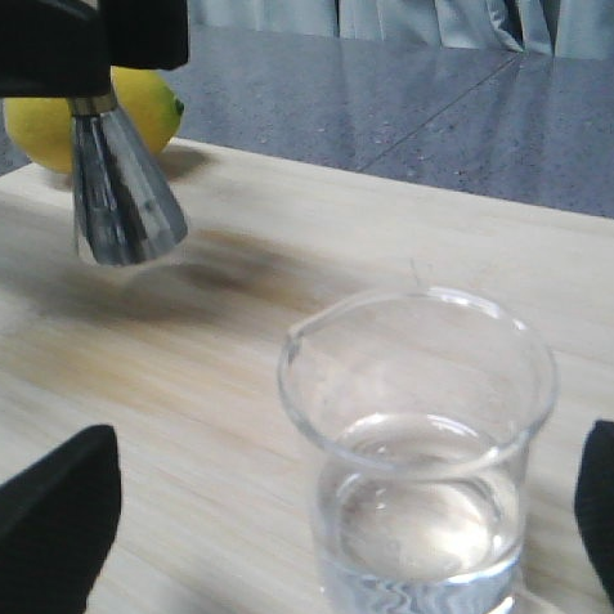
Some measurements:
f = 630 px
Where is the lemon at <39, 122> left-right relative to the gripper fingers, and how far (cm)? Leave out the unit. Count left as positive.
+15.3
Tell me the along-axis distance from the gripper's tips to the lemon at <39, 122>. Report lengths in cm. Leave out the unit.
22.2
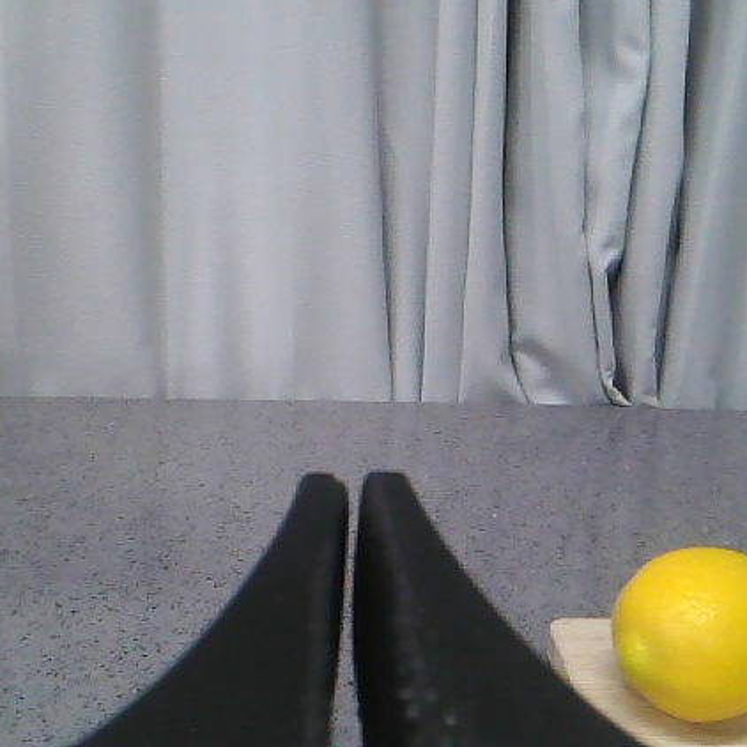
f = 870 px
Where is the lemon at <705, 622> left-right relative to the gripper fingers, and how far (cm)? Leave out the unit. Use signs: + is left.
-14.0
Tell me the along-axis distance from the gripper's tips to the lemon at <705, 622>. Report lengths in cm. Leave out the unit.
17.7
